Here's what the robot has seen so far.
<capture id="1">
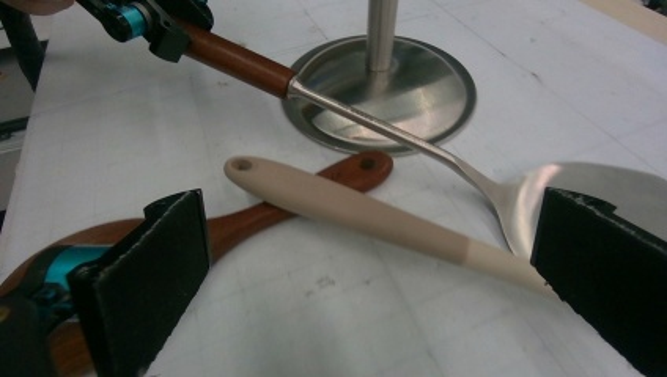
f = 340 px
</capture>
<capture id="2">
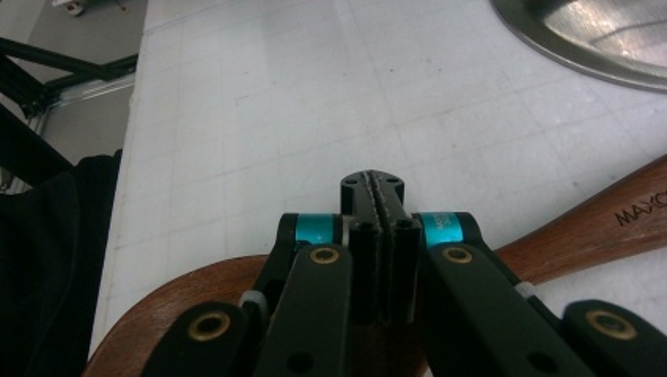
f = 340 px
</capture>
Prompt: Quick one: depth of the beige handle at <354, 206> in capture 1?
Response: Along the camera's viewing axis, the beige handle at <354, 206> in capture 1 is 16.4 cm out.

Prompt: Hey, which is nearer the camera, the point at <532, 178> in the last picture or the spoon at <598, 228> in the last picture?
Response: Weighing the point at <532, 178> in the last picture against the spoon at <598, 228> in the last picture for camera distance, the nearer is the spoon at <598, 228> in the last picture.

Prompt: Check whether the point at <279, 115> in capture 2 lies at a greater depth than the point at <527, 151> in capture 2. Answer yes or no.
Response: Yes.

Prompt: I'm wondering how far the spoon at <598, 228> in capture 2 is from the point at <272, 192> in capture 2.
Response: A straight line from the point at <272, 192> in capture 2 to the spoon at <598, 228> in capture 2 would be 10.0 cm long.

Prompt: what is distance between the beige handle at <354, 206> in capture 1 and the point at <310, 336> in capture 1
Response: The segment joining the beige handle at <354, 206> in capture 1 and the point at <310, 336> in capture 1 has a length of 6.3 cm.

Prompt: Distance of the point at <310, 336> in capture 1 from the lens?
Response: By my estimate, the point at <310, 336> in capture 1 is 15.5 cm from the camera.

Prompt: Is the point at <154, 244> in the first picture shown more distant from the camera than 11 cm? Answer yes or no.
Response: No.

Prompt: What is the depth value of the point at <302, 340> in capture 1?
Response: In camera coordinates, the point at <302, 340> in capture 1 has a depth of 15.4 cm.

